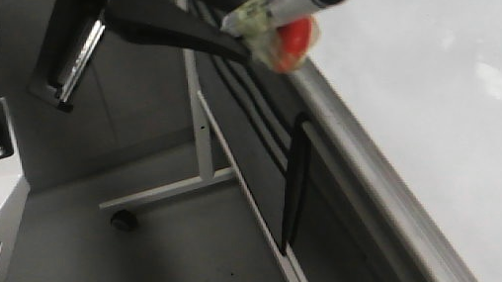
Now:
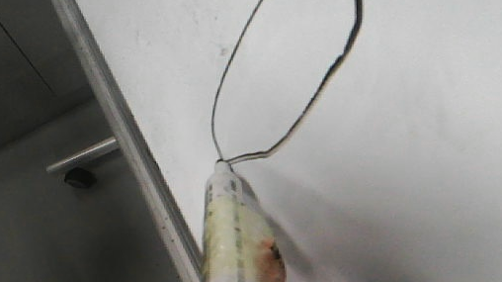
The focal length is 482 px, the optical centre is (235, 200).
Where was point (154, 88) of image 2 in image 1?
[334, 29]
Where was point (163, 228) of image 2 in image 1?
[329, 118]
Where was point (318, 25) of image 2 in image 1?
out of view
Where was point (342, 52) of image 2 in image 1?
out of view
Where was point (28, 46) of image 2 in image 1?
[112, 97]
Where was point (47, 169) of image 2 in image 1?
[98, 209]
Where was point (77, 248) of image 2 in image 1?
out of view
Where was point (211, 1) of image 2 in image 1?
out of view
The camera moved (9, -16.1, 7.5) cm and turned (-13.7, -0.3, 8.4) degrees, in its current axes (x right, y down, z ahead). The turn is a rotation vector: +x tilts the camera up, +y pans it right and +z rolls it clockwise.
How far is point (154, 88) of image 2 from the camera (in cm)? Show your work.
Match in image 1: (334, 29)
Lens distortion: small
Without the rotation = (334, 29) rotated by (13.7, 0.3, -8.4) degrees = (311, -131)
Disparity in y = -131 − 88 = -219 px
Pixels from centre = -131 − 200 = -331 px
Depth = (focal length × move down − pixels from centre × move ahead) / disparity = (482 × (-16.1) − (-331) × 7.5) / (-219) = (-7760.2 − (-2482.5)) / (-219) = -5277.7 / (-219) = 24.1 cm
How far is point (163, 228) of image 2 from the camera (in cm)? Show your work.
Match in image 1: (329, 118)
Lens distortion: small
Without the rotation = (329, 118) rotated by (13.7, 0.3, -8.4) degrees = (316, -22)
Disparity in y = -22 − 228 = -250 px
Pixels from centre = -22 − 200 = -222 px
Depth = (focal length × move down − pixels from centre × move ahead) / disparity = (482 × (-16.1) − (-222) × 7.5) / (-250) = (-7760.2 − (-1665)) / (-250) = -6095.2 / (-250) = 24.4 cm
